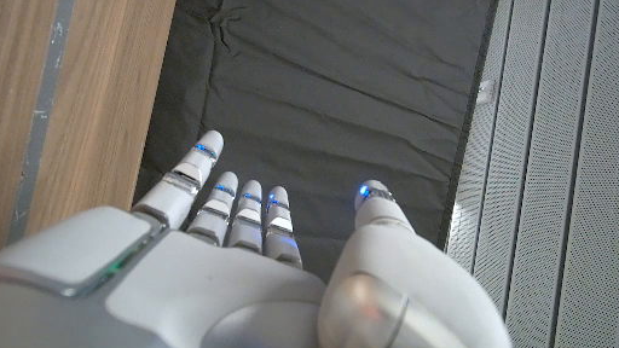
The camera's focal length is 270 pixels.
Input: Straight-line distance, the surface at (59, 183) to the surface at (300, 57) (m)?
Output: Around 0.548 m.
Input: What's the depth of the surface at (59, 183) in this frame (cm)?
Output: Around 23.5 cm.
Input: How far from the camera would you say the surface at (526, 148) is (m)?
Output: Roughly 1.389 m from the viewpoint.
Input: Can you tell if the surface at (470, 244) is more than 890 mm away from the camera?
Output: yep
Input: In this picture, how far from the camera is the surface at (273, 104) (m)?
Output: Roughly 0.632 m from the viewpoint.
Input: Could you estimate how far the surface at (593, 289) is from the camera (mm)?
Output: That's 1049 mm.
